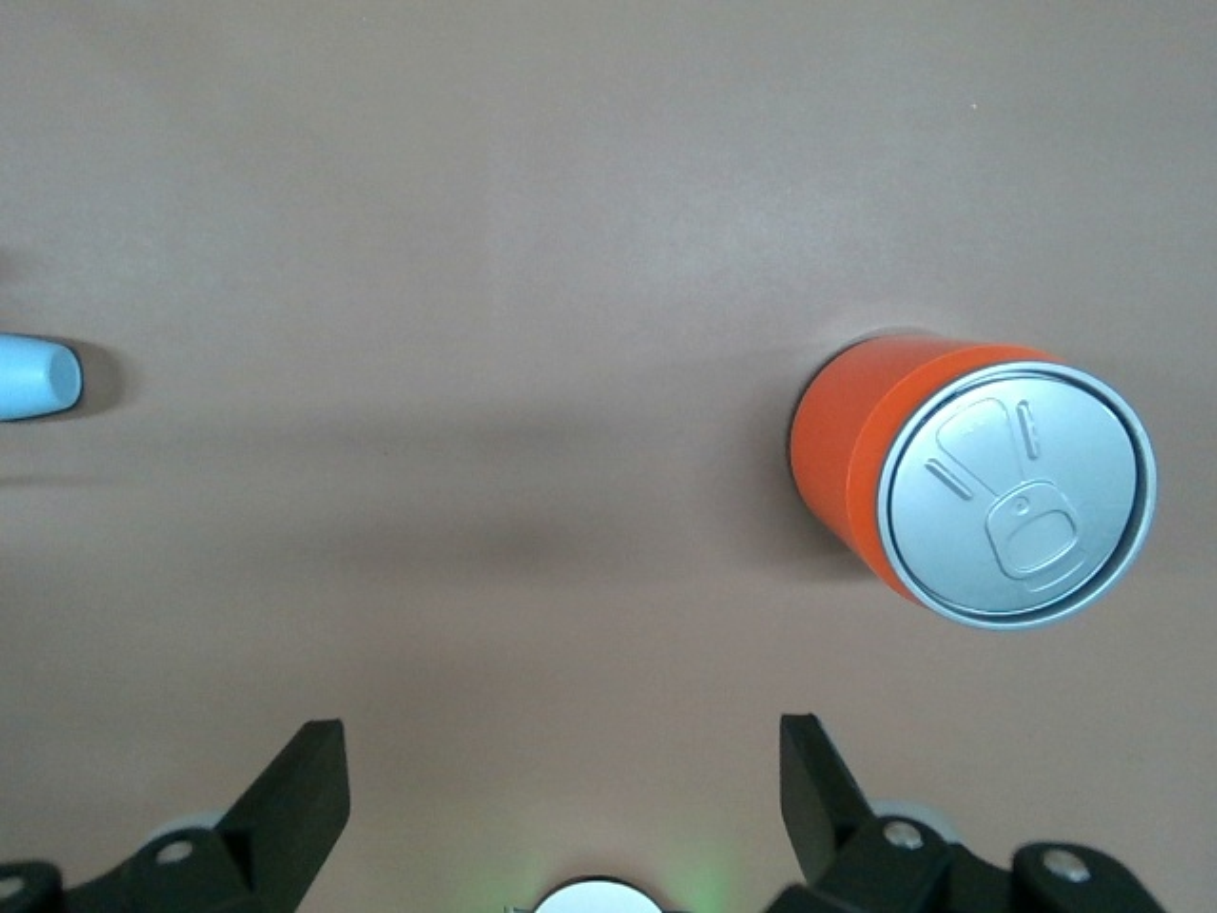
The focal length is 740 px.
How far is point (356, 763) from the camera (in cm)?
70.9
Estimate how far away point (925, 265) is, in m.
0.607
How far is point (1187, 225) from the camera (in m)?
0.595
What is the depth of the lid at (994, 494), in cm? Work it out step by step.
Actual span ≈ 16.3 cm
Opposite edges: (879, 494), (1153, 494)
Apparent span = 1153 − 879 = 274 px
Distance from the camera = focal length × actual span / apparent span = 740 × 16.3 / 274 = 44.0 cm
